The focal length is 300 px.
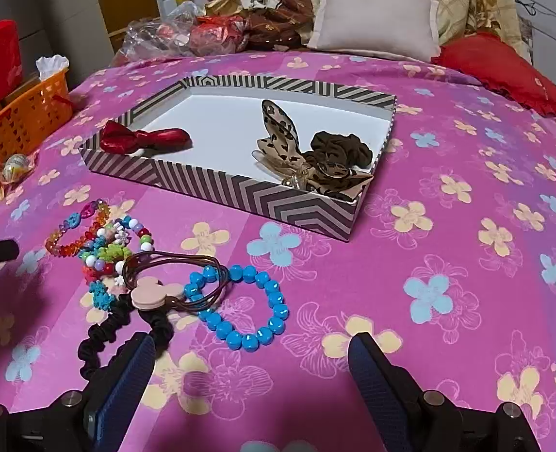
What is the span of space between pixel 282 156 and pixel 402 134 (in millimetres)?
172

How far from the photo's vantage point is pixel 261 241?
220mm

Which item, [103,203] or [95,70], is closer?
[103,203]

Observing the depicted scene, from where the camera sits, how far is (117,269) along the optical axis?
0.629 feet

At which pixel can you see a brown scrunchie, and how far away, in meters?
(341,149), 0.252 meters

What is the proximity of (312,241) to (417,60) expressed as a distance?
810 millimetres

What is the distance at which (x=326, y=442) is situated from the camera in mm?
120

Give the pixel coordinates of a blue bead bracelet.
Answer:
[244, 307]

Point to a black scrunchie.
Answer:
[121, 341]

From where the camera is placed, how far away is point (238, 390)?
5.64 inches

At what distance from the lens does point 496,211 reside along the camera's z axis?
0.232 m

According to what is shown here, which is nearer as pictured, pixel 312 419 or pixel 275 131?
pixel 312 419

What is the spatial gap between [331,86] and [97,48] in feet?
4.935

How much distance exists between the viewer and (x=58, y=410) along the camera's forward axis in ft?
0.170

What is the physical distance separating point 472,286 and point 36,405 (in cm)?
32.0

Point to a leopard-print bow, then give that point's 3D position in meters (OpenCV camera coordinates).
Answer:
(283, 142), at (0.006, -0.076, 0.264)

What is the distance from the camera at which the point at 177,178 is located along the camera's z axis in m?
0.250

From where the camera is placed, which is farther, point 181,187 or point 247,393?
point 181,187

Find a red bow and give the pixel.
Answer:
(147, 140)

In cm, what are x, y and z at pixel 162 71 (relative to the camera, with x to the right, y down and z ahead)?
(-28.7, -41.3, 66.7)

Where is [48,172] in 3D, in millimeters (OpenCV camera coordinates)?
(-344, -93, 354)

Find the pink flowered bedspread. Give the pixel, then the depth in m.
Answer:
(463, 186), 0.259 m

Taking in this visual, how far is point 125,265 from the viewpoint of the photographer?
19.2cm
